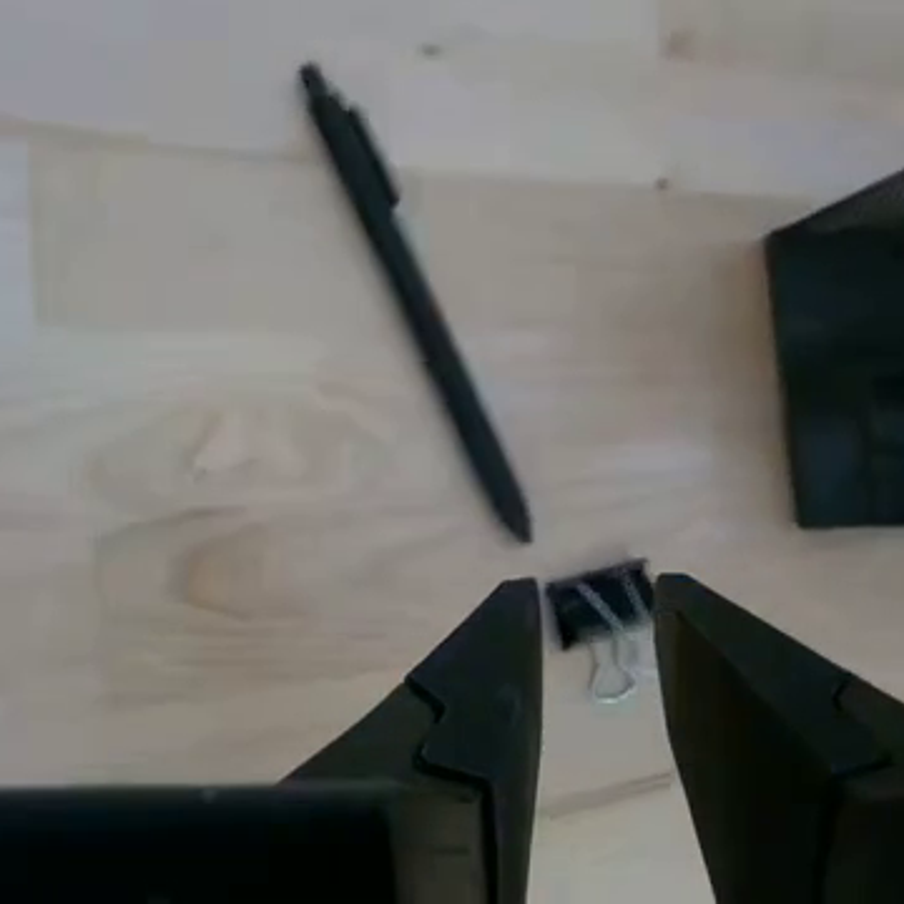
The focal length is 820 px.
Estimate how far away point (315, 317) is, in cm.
22.4
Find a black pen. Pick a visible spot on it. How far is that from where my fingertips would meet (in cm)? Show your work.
Where the fingertips would meet: at (591, 602), depth ≈ 11.0 cm
Black pen: at (340, 124), depth ≈ 22.7 cm
Forward = object depth − fingertip depth = 22.7 − 11.0 = 11.7 cm
Right of the fingertips ≈ -5.9 cm
Down from the fingertips ≈ -11.3 cm
Distance = √(forward² + right² + down²) = √(11.7² + (-5.9)² + (-11.3)²) = 17.3 cm
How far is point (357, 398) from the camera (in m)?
0.23
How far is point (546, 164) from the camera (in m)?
0.26
